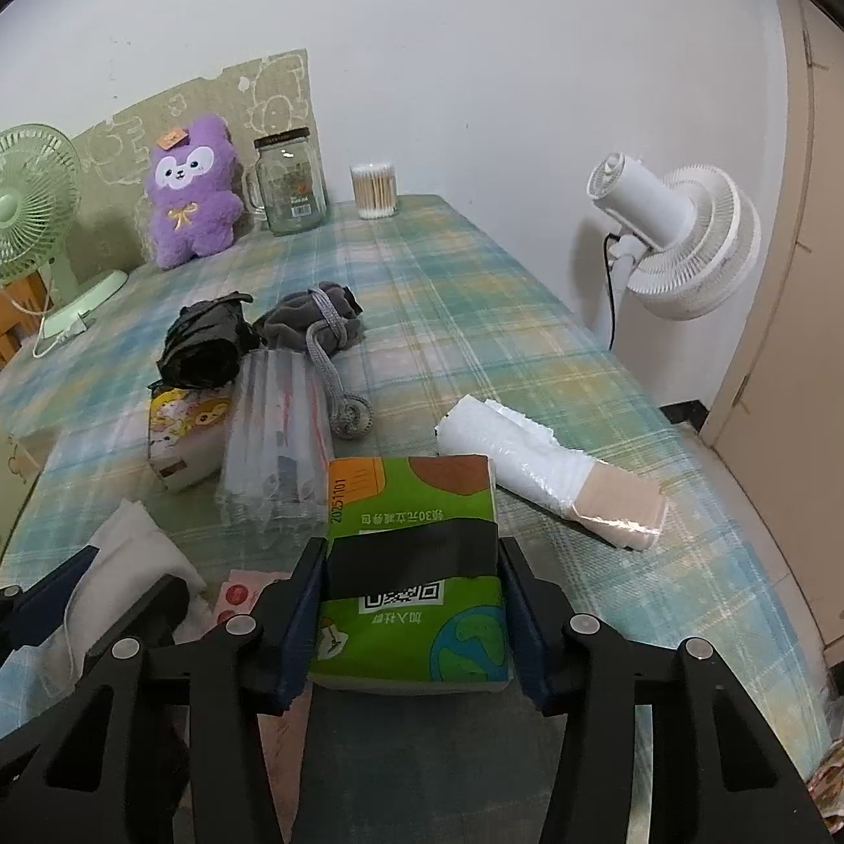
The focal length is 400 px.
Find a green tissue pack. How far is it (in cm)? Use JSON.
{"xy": [413, 611], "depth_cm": 9.3}
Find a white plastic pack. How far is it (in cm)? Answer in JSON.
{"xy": [279, 437], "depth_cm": 15.5}
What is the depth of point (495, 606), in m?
0.093
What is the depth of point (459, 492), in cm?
11.5
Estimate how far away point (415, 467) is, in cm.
12.2
